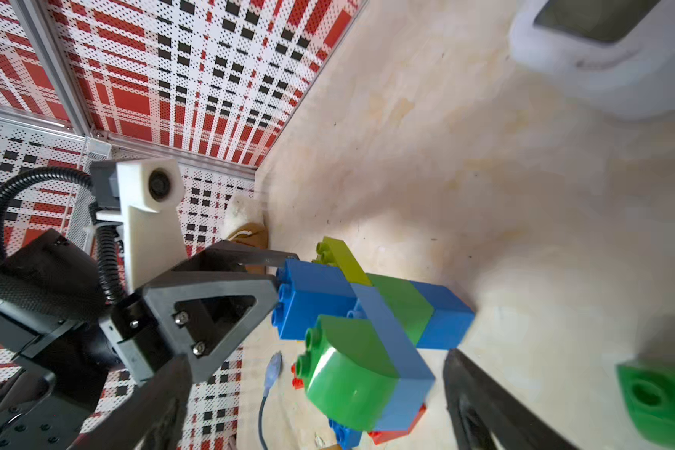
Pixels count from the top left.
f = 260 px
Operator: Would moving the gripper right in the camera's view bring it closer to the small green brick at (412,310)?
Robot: Yes.
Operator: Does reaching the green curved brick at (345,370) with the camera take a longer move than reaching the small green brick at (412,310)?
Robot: No.
